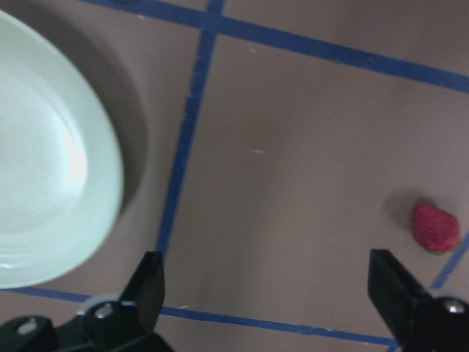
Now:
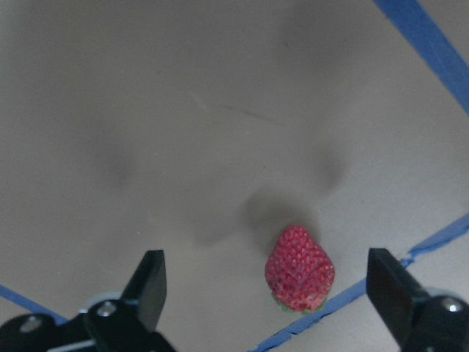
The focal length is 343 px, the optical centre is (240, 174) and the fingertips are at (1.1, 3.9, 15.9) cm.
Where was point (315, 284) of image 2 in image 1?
[449, 231]
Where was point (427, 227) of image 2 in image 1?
out of view
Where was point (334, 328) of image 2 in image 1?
out of view
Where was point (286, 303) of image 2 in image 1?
[436, 250]
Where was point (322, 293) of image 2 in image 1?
[456, 234]
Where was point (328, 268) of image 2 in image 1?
[453, 218]
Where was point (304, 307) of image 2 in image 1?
[449, 247]
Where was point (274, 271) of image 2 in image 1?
[420, 235]
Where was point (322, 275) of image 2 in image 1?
[451, 224]
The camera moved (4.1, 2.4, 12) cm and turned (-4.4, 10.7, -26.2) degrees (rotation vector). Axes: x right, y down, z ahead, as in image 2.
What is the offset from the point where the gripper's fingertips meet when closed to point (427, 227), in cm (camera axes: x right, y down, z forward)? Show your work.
Same point in image 1: out of view, so can't triangulate
Depth by eye ≈ 16.3 cm
Right of the camera = (x - centre x) · depth / focal length = (427 - 240) · 16.3 / 343 = 8.9 cm
Down from the camera = (y - centre y) · depth / focal length = (227 - 174) · 16.3 / 343 = 2.5 cm
From the fingertips = (right, down, depth) - fingertips = (8.9, 2.5, 16.3) - (1.1, 3.9, 15.9) = (7.8, -1.4, 0.4) cm
Would the fingertips close on that exact spot? no
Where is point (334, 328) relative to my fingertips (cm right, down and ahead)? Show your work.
Same point in image 1: out of view, so can't triangulate
Depth by eye ≈ 20.4 cm
Right of the camera = (x - centre x) · depth / focal length = (334 - 240) · 20.4 / 343 = 5.6 cm
Down from the camera = (y - centre y) · depth / focal length = (328 - 174) · 20.4 / 343 = 9.2 cm
From the fingertips = (right, down, depth) - fingertips = (5.6, 9.2, 20.4) - (1.1, 3.9, 15.9) = (4.5, 5.3, 4.5) cm
Would the fingertips close on that exact spot? no
